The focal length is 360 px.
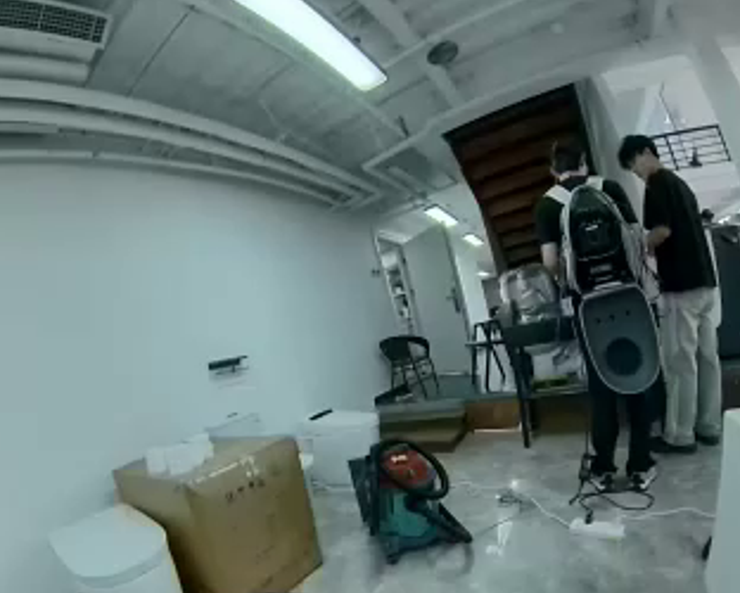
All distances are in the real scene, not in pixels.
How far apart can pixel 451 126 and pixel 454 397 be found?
2.465 meters

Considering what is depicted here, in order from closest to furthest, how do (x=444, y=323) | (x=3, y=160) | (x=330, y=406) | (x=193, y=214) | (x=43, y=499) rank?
(x=43, y=499) → (x=3, y=160) → (x=193, y=214) → (x=330, y=406) → (x=444, y=323)

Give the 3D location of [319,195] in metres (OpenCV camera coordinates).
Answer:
(-0.474, -1.010, 3.681)

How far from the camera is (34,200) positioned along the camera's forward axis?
1.494 m

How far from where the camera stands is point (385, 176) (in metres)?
3.915

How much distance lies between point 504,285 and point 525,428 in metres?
1.903

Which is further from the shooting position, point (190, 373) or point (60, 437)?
point (190, 373)

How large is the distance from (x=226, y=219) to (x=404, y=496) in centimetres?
234.1

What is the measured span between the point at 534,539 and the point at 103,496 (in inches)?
82.35

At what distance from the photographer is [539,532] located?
135.2 centimetres

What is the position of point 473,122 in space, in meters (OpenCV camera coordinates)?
(0.972, -1.615, 3.449)

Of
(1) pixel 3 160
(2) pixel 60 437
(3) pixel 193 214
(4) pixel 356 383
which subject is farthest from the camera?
(4) pixel 356 383

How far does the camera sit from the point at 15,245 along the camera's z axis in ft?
4.387

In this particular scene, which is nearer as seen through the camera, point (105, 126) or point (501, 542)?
point (501, 542)

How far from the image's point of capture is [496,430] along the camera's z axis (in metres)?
2.975

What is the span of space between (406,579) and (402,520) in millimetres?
259

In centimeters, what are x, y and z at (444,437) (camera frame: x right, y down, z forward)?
(63.6, 108.6, 277.2)

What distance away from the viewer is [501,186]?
4042mm

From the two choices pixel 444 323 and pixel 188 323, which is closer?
pixel 188 323

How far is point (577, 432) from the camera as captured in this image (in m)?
2.527

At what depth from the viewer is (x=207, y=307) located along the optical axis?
2.273m

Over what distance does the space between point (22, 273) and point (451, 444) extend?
3.059 meters

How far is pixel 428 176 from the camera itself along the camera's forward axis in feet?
14.358
